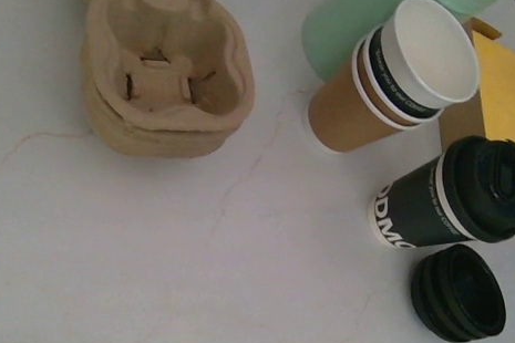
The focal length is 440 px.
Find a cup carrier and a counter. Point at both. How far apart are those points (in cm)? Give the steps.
Cup carrier: at (165, 71), depth ≈ 31.6 cm
Counter: at (157, 293), depth ≈ 32.5 cm
Offset in the image plane ≈ 16.3 cm
Depth offset = 32.5 - 31.6 = 0.9 cm
Total distance = √(offset in the image plane² + depth offset²) = √(16.3² + 0.9²) = 16.3 cm
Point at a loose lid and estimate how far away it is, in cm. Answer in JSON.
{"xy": [457, 293], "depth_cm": 38.4}
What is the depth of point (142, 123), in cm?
25.5
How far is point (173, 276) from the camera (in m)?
0.334
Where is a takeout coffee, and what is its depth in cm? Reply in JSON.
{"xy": [455, 197], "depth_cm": 33.3}
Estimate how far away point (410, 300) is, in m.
0.432
